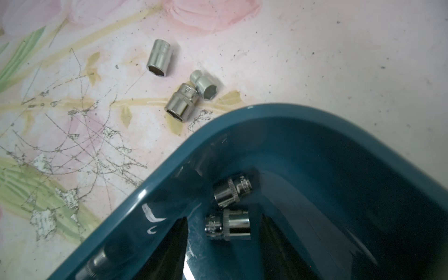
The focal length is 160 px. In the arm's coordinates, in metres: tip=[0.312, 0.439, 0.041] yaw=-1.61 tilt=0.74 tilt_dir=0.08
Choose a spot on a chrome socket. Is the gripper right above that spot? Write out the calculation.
Chrome socket: pixel (228, 225)
Where the gripper would land: (223, 224)
Error right in the image ~ 0.003 m
Error up in the image ~ -0.001 m
Image right, in the arm's axes = (cos(yaw), sin(yaw)) = (cos(-1.61), sin(-1.61)) = (-0.039, -0.999)
Image up, in the arm's axes = (-sin(yaw), cos(yaw)) = (0.999, -0.039)
Move = error right * image right + error up * image up = 0.003 * (-0.039, -0.999) + (-0.001) * (0.999, -0.039) = (-0.001, -0.003) m
Goal = tip + move = (0.312, 0.439) + (-0.001, -0.003) = (0.311, 0.436) m
Distance to move = sqrt((-0.001)**2 + (-0.003)**2) = 0.003 m
Lined up (within 0.02 m)? 0.003 < 0.02, so yes
